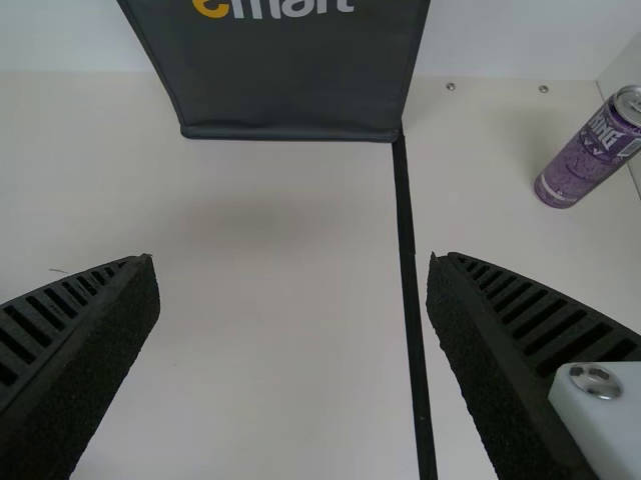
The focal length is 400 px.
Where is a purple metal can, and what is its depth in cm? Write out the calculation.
Location: (586, 160)
Edges: (578, 131), (618, 168)
Span in the image = sqrt((618 - 578)**2 + (168 - 131)**2) = 54 px
Physical span ~ 5.7 cm
Distance from the camera = focal length * physical span / span in the image = 400 * 5.7 / 54 = 42.2 cm
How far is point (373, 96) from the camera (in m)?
0.478
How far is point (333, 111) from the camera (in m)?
0.502
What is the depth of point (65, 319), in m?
0.082
